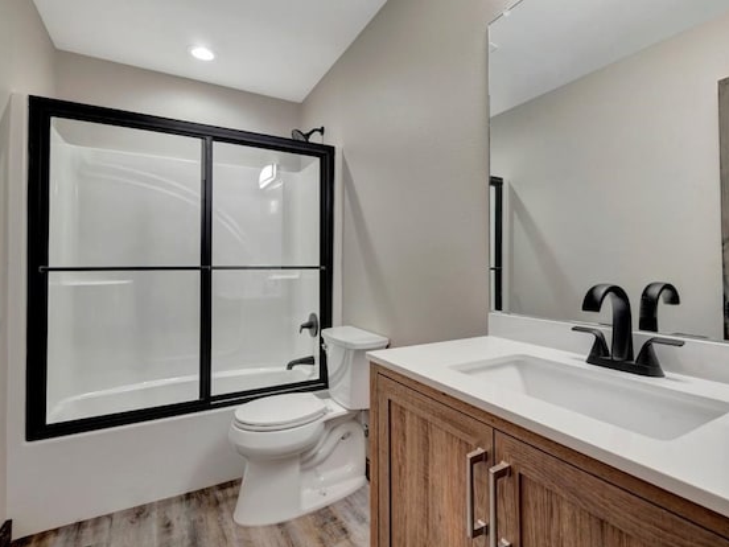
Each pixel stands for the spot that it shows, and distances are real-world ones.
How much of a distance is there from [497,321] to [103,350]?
2433mm

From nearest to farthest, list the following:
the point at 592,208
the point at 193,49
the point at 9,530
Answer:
the point at 592,208
the point at 9,530
the point at 193,49

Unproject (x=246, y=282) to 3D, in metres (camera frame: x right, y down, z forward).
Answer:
(-0.79, 0.06, 2.71)

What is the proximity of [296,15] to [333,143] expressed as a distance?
74 centimetres

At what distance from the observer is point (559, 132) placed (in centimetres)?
122

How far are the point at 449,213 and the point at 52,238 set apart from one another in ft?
6.09

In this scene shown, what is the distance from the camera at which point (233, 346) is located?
2.77 m

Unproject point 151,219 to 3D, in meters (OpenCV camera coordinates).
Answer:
(-1.36, -0.34, 2.62)

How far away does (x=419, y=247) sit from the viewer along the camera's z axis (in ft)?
5.80

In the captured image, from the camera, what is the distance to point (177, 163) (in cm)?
255

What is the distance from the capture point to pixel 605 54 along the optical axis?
1096mm

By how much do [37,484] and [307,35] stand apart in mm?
2612

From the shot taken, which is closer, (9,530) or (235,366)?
(9,530)

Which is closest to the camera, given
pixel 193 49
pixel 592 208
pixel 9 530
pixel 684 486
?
pixel 684 486

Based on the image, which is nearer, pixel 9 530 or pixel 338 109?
pixel 9 530

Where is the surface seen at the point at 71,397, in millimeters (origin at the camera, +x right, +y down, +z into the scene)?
(-1616, 687, 2288)

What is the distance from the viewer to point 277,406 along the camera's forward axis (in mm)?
1924

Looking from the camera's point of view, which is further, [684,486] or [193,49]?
[193,49]

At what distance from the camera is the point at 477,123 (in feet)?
4.79

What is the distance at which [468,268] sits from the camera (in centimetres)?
150

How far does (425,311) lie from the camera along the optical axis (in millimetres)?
1726

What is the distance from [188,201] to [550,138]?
6.85ft

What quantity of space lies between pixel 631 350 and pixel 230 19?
248 centimetres
